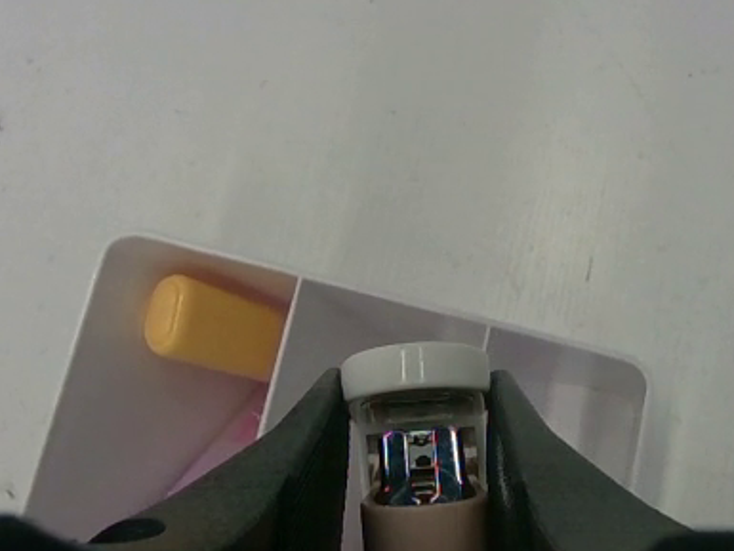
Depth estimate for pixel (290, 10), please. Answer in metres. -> 0.370 metres
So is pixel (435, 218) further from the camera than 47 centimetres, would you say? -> no
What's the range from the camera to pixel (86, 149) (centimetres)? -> 39.0 centimetres
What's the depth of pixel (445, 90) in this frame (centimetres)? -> 33.2 centimetres
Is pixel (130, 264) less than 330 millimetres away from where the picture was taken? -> yes
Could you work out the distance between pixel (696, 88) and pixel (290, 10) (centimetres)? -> 19.4 centimetres
